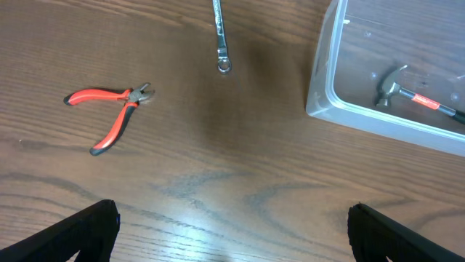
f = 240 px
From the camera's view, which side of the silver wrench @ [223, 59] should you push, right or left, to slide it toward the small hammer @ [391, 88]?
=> left
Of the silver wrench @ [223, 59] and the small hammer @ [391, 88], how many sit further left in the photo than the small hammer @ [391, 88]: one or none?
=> one
